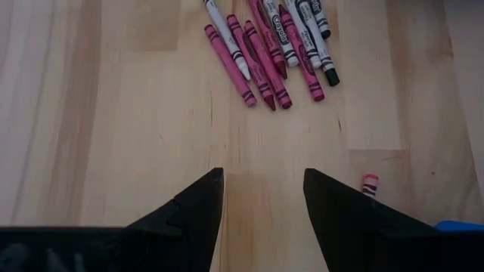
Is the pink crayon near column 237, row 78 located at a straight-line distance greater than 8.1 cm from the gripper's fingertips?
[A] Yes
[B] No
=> A
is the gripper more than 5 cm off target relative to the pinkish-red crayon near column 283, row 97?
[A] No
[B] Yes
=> A
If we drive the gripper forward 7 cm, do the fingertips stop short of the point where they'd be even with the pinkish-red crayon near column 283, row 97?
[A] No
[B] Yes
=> B
